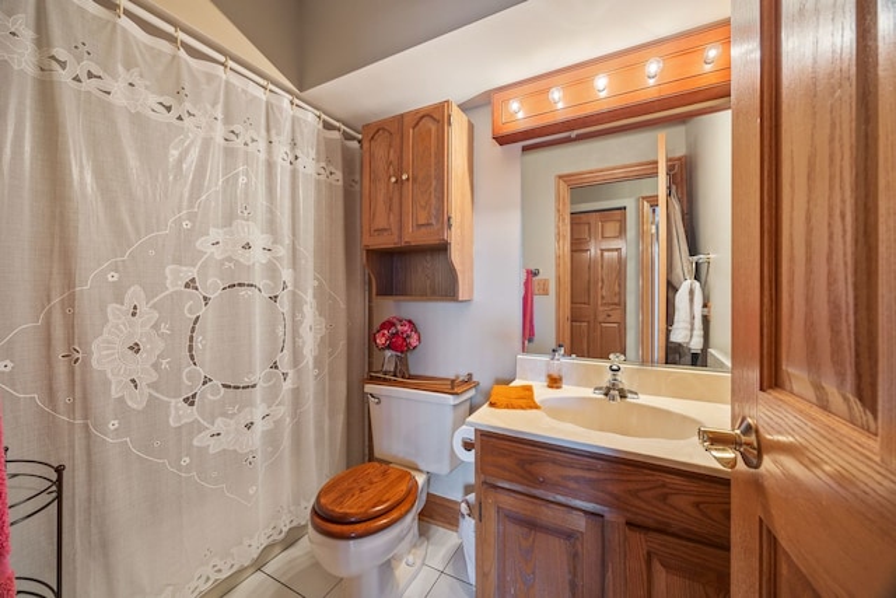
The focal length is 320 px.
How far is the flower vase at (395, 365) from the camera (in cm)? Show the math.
Edges: (380, 370), (409, 370)
Actual span ≈ 15.0 cm
Apparent span = 409 − 380 = 29 px
Depth = focal length × actual span ÷ apparent span = 320 × 15.0 ÷ 29 = 165.5 cm
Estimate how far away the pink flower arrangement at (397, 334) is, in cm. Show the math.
Edges: (372, 335), (420, 334)
Actual span ≈ 23.7 cm
Apparent span = √((420 − 372)² + (335 − 334)²) = 48 px
Depth = focal length × actual span ÷ apparent span = 320 × 23.7 ÷ 48 = 158.0 cm
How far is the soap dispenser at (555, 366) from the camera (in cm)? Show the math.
Edges: (554, 348), (554, 389)
Actual span ≈ 16.8 cm
Apparent span = 389 − 348 = 41 px
Depth = focal length × actual span ÷ apparent span = 320 × 16.8 ÷ 41 = 131.1 cm
